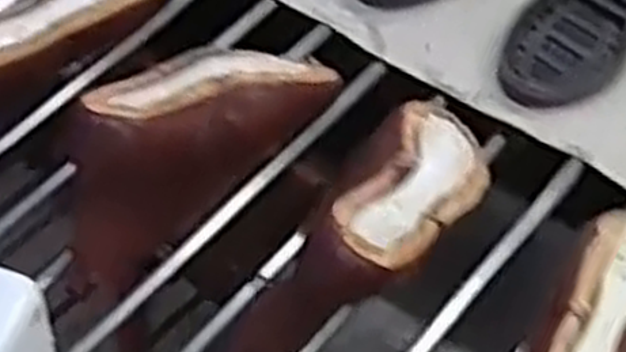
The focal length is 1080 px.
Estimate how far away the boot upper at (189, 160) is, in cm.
77.3
